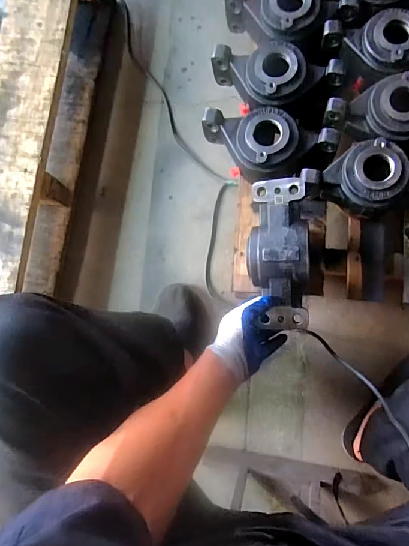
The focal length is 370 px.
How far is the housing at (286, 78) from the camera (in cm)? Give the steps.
Opposite edges: (214, 77), (344, 68)
Actual size ≈ 22.5 cm
Apparent size = √((344 - 214)² + (77 - 68)²) = 130 px
Distance = focal length · actual size / apparent size = 370 · 22.5 / 130 = 64.0 cm
